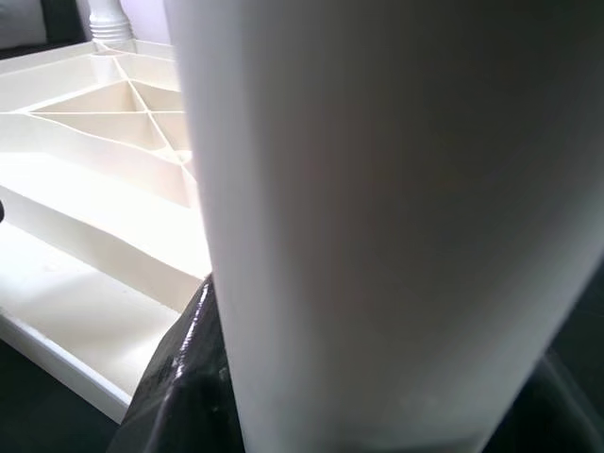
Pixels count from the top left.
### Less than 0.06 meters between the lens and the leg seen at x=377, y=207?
yep

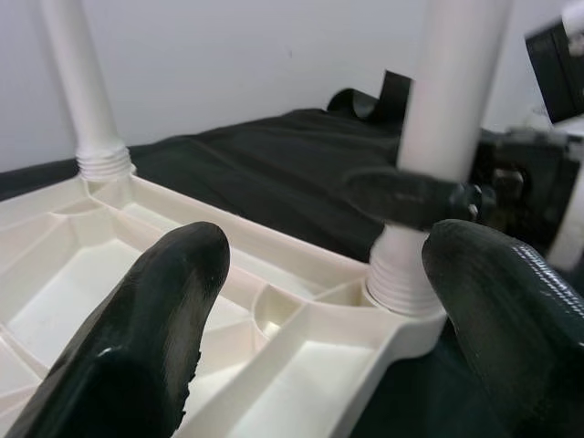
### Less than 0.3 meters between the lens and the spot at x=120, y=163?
nope

